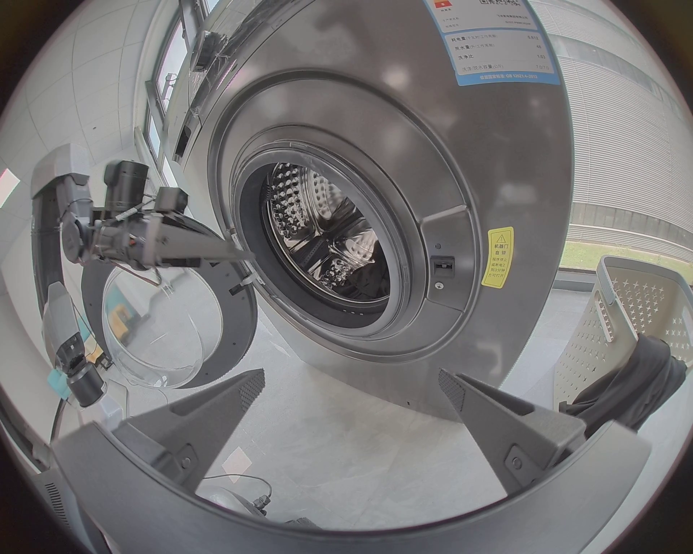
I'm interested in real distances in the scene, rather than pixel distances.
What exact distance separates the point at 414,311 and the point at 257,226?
32.8 centimetres

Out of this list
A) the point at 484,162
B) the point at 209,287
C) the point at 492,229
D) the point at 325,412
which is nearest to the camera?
the point at 484,162

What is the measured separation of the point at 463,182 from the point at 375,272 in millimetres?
378

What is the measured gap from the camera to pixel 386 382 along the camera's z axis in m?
0.379

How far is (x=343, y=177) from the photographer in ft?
0.515

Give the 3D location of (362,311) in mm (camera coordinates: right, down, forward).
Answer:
(31, 68, 366)

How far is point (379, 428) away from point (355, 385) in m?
0.139

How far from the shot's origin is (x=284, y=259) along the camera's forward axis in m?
0.422

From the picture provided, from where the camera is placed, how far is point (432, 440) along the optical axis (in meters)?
0.349

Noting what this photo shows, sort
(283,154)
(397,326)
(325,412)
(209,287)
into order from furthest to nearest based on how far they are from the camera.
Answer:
(325,412) > (209,287) > (397,326) > (283,154)

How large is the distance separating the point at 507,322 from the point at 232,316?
0.490 m

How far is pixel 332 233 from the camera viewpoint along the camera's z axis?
623 mm

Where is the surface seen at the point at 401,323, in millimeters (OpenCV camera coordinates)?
(72, 62, 238)

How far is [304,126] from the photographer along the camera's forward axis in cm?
14.2

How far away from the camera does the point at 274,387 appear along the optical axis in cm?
61.7

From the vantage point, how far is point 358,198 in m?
0.162

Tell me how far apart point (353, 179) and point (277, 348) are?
0.814 meters

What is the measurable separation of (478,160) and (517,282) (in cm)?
10.1

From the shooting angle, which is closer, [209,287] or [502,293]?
[502,293]

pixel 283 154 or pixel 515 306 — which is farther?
pixel 283 154

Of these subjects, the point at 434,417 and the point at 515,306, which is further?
the point at 434,417

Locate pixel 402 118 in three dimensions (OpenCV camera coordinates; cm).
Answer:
(3.8, -10.8, 10.1)

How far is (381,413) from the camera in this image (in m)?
0.451
